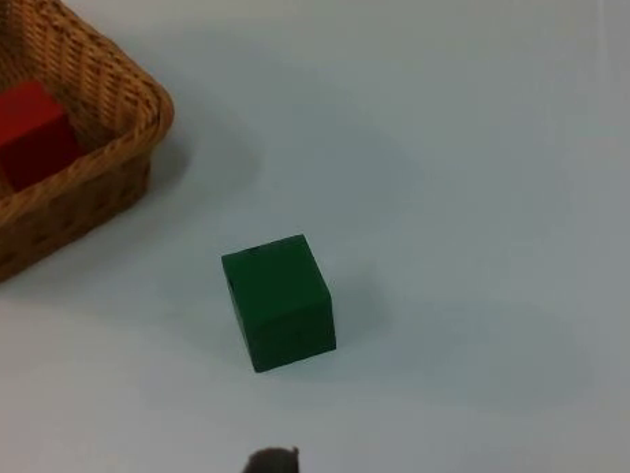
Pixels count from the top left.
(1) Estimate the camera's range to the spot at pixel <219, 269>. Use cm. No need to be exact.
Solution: about 52cm
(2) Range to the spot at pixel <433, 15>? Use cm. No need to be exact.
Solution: about 69cm
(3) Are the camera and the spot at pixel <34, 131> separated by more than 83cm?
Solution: no
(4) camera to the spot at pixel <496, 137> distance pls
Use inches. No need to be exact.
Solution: about 23in
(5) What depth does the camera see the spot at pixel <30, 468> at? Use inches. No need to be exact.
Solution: about 17in
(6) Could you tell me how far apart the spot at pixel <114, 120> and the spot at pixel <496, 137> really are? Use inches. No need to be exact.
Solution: about 10in
